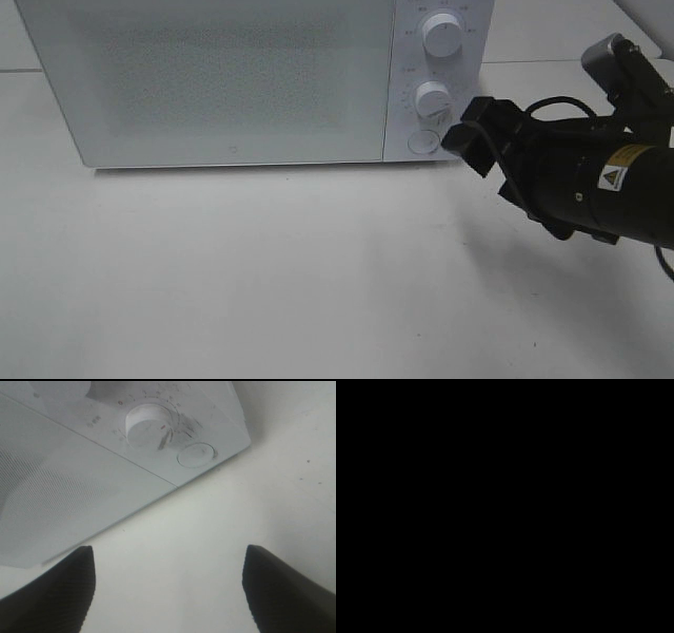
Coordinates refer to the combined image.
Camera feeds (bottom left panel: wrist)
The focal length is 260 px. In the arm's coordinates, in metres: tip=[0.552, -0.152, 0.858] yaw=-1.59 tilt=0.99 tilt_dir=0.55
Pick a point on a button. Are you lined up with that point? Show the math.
Button: at (197, 454)
Spot straight below the gripper: (265, 585)
Offset right in the picture ≈ -0.032 m
Offset up in the picture ≈ 0.118 m
Picture right, in the arm's axes = (cos(yaw), sin(yaw)) = (cos(-1.59), sin(-1.59)) = (-0.019, -1.000)
Picture up, in the arm's axes = (-sin(yaw), cos(yaw)) = (1.000, -0.019)
Move = offset right × picture right + offset up × picture up = -0.032 × (-0.019, -1.000) + 0.118 × (1.000, -0.019) = (0.119, 0.030) m
New position = tip + move = (0.552, -0.152) + (0.119, 0.030) = (0.671, -0.122) m
Distance to move = √(0.119² + 0.030²) = 0.123 m
Lined up (within 0.02 m)? 0.123 ≥ 0.02, so no
